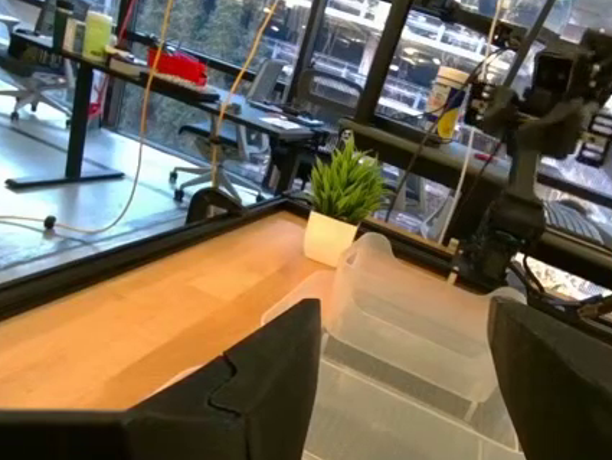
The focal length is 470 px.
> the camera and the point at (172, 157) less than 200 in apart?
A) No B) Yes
B
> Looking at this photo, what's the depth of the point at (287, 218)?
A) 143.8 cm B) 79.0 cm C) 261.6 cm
B
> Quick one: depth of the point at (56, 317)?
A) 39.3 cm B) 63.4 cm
A
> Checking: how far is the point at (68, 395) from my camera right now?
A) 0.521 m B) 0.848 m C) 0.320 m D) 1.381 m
C
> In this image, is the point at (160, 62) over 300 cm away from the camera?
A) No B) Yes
A
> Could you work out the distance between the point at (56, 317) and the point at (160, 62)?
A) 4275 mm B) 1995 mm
B
